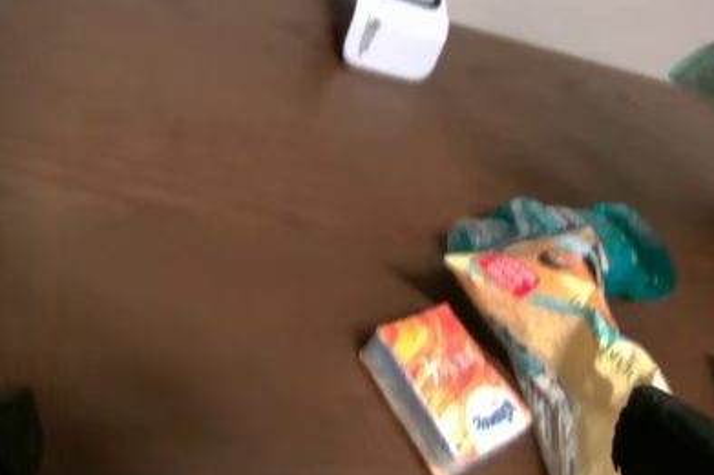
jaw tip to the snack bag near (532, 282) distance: 22.2 centimeters
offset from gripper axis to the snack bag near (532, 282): right 10.3 centimeters and down 8.8 centimeters
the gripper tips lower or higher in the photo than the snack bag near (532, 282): lower
